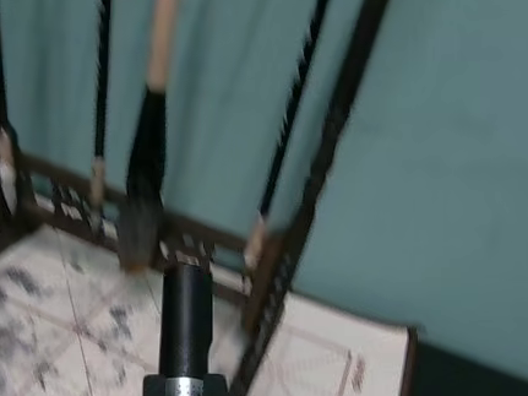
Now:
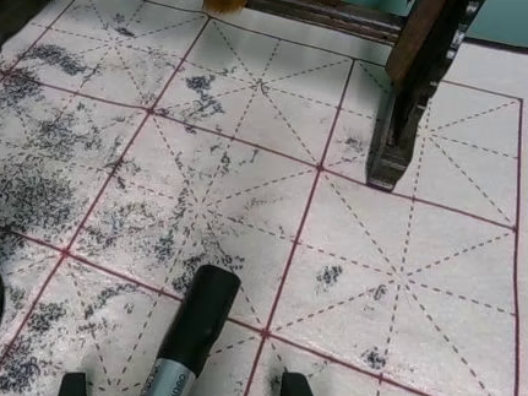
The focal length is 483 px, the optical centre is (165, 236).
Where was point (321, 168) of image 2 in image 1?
hidden
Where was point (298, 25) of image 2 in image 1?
hidden
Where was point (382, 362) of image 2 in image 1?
out of view
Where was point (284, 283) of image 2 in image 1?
out of view
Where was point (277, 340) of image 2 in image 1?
out of view
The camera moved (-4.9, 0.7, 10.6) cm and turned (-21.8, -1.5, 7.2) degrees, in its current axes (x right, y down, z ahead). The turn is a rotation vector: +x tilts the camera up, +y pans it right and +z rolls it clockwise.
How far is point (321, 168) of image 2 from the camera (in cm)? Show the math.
Same point in image 1: hidden, so can't triangulate
Depth ≈ 25.5 cm
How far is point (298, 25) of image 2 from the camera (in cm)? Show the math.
Same point in image 1: hidden, so can't triangulate
Depth ≈ 32.1 cm
